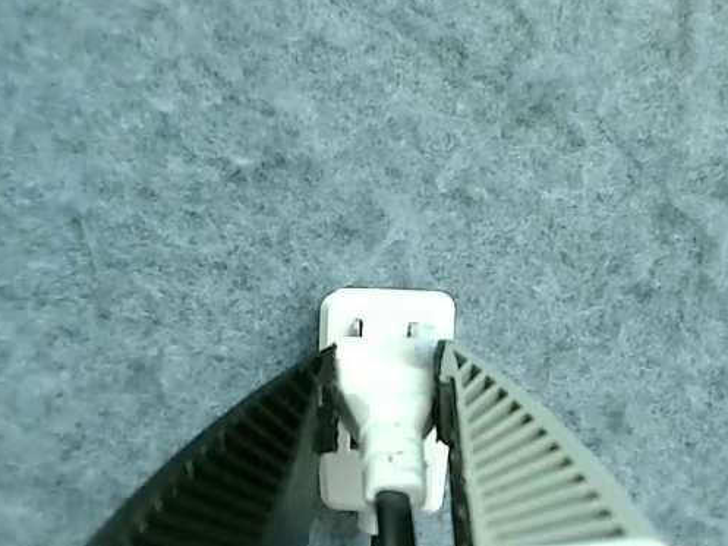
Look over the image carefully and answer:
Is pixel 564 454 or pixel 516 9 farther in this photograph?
pixel 516 9

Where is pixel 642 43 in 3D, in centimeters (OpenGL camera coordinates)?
(6.7, 5.6, -15.8)

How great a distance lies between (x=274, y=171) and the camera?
146 mm

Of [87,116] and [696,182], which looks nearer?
[87,116]

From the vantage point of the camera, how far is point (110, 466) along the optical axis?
0.482 ft

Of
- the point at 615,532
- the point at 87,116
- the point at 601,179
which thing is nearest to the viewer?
the point at 615,532

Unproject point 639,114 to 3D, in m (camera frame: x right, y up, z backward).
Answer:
(0.068, 0.039, -0.160)

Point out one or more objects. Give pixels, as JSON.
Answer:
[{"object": "white plug", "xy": [388, 429]}]

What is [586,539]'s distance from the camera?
0.266 ft

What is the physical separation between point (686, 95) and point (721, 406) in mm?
82

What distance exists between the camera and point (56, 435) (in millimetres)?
144

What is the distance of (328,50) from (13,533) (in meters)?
0.124

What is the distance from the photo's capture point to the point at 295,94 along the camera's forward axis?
14.5cm

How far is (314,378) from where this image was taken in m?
0.119

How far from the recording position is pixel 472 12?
5.92 inches

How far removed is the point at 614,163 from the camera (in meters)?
0.160

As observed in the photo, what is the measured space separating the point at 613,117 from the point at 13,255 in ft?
0.452

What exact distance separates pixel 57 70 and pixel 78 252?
0.121ft
